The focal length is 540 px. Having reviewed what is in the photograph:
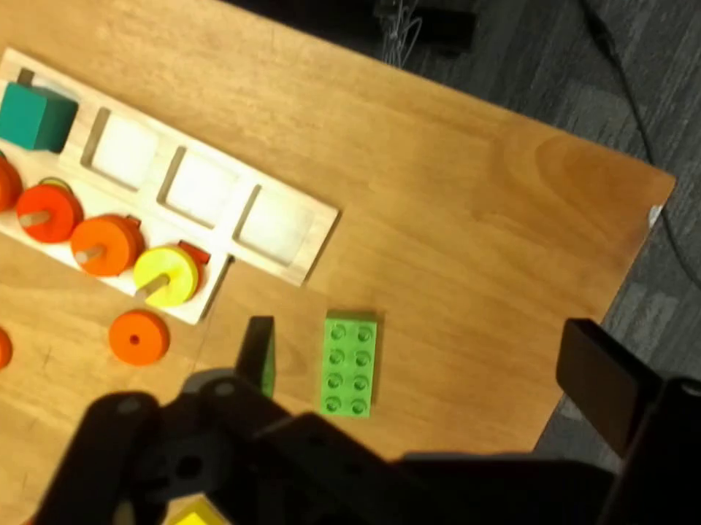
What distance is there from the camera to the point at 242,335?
0.348 m

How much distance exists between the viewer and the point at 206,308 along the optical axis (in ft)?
1.129

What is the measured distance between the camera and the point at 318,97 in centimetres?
31.4

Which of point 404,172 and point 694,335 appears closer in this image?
point 404,172

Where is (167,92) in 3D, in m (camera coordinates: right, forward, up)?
(-0.110, 0.316, 0.102)

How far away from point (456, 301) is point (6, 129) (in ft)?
0.917

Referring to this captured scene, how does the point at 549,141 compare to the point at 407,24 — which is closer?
the point at 549,141

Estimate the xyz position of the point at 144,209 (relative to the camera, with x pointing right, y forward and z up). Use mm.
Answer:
(-125, 319, 32)

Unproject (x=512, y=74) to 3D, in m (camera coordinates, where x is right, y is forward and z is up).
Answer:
(0.327, 1.111, 0.383)

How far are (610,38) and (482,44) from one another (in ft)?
0.817

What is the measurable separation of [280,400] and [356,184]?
153mm

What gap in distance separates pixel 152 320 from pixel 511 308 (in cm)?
22.7

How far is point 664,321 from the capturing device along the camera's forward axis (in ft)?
4.048

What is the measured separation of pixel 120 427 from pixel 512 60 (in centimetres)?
115.9

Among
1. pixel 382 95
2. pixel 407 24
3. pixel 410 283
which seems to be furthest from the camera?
pixel 407 24

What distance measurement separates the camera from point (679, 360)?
125.3cm

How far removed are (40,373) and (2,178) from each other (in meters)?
0.139

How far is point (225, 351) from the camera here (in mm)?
351

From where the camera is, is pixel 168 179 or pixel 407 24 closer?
pixel 168 179

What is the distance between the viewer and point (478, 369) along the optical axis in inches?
13.70

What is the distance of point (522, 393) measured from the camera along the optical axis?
351 millimetres

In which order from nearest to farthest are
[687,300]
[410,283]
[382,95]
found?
[382,95] < [410,283] < [687,300]

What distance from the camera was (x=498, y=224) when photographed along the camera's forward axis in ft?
1.072
